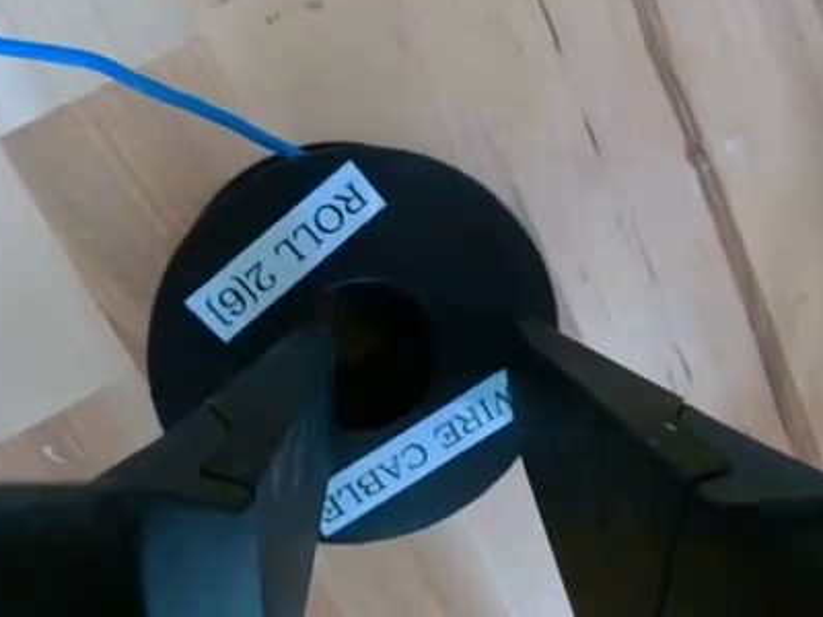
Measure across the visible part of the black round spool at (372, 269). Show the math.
Real size ~ 6.7 cm
Edge pixels: (158, 408), (490, 194)
Apparent size = sqrt((490 - 158)**2 + (408 - 194)**2) = 395 px
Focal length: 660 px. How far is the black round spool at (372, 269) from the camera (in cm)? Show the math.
Depth = focal length * real size / apparent size = 660 * 6.7 / 395 = 11.2 cm
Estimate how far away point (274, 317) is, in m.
0.109
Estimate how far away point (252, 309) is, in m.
0.109
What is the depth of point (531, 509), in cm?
14.1
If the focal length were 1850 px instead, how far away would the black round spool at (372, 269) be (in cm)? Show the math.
Depth = focal length * real size / apparent size = 1850 * 6.7 / 395 = 31.4 cm
